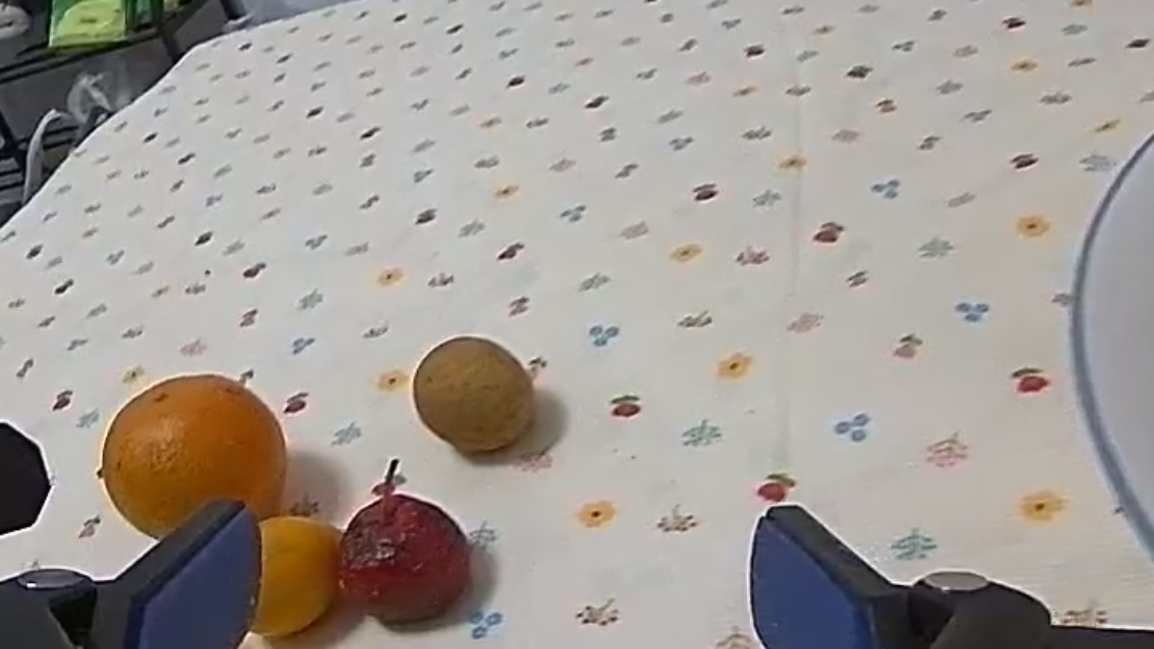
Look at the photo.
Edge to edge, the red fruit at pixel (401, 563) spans 3 cm.
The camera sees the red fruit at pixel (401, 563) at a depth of 22 cm.
